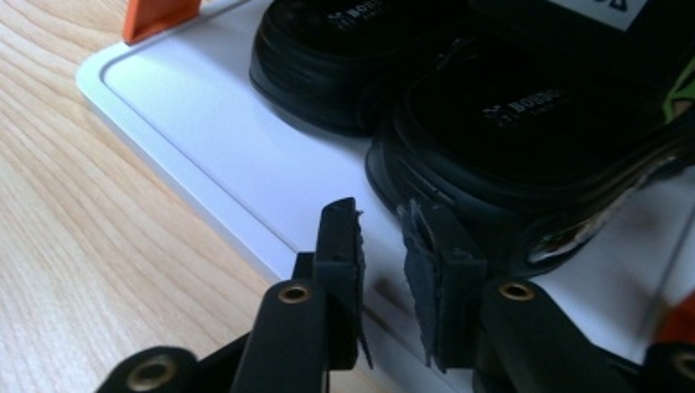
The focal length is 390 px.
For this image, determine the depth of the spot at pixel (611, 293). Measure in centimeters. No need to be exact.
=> Depth: 12 centimeters.
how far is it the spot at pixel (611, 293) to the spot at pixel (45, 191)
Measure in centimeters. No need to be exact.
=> Roughly 20 centimeters in a straight line.
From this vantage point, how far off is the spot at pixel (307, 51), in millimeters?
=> Around 142 millimeters.
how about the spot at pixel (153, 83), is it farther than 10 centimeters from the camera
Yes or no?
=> yes
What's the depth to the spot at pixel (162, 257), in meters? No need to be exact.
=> About 0.13 meters from the camera.
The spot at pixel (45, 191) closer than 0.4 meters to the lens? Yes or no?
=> yes
